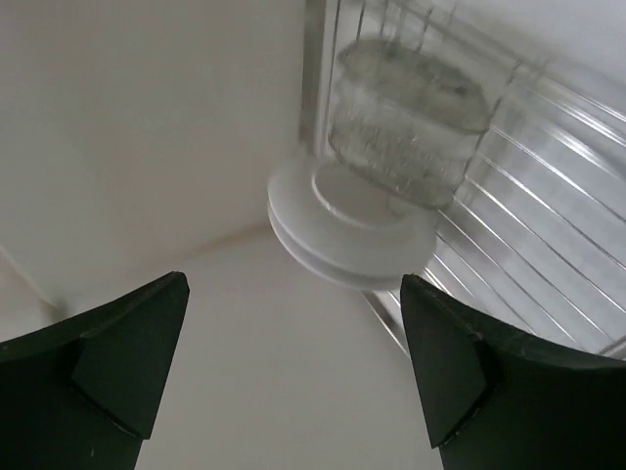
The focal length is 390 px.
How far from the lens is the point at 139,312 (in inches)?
4.25

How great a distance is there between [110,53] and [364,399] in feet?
2.005

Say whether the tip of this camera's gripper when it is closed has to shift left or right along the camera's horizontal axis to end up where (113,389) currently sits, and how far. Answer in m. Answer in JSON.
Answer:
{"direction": "left", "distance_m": 0.042}

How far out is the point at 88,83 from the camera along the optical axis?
46.4cm

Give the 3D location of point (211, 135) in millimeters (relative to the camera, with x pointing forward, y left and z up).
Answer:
(604, 148, 163)

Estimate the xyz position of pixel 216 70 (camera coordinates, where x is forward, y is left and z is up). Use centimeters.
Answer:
(53.4, 12.4, 23.6)

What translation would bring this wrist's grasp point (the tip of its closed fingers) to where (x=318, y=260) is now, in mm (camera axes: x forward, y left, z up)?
(214, -17, -4)

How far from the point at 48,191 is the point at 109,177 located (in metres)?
0.080

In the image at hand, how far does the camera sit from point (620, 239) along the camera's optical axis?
0.983ft

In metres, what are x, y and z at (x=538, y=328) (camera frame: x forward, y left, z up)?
(0.399, -0.245, -0.094)

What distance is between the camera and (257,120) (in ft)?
2.063

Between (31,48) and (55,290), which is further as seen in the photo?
(55,290)

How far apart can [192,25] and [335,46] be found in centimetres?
20.0

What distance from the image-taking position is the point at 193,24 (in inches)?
18.80

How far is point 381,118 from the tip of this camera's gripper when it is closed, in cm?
20.3

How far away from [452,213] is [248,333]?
40.9 centimetres

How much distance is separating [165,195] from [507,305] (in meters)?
0.528

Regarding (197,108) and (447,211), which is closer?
(447,211)

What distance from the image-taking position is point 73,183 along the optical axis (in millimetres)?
543

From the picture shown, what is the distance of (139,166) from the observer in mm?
579

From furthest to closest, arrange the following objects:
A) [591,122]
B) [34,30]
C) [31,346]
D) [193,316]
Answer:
1. [193,316]
2. [34,30]
3. [591,122]
4. [31,346]

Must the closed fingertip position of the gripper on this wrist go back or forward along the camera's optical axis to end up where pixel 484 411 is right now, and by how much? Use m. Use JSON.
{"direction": "back", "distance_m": 0.072}

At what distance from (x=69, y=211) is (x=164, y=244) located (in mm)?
180

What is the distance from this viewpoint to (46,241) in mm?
587

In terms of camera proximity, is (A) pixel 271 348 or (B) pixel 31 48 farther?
(A) pixel 271 348

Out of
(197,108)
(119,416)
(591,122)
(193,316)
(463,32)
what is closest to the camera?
(119,416)

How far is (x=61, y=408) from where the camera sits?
0.245 feet
